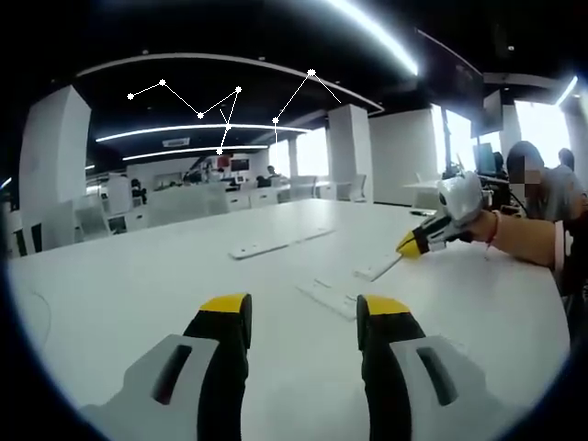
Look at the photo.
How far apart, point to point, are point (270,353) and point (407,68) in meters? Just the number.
4.38

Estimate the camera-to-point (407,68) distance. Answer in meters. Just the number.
2.57

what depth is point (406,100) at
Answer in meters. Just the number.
3.94

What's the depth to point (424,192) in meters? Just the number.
2.51

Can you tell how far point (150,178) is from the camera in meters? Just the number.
4.66

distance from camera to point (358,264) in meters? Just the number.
0.35

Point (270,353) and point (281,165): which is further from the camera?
point (281,165)

